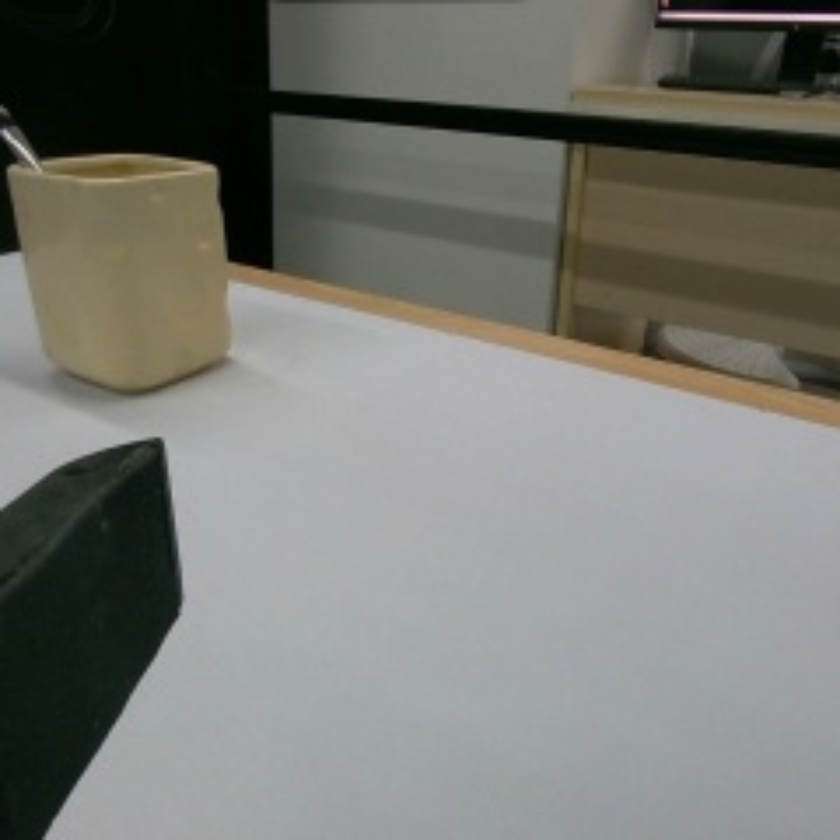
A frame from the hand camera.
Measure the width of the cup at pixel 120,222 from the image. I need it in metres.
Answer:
0.097 metres
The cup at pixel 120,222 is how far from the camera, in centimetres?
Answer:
35.3 centimetres
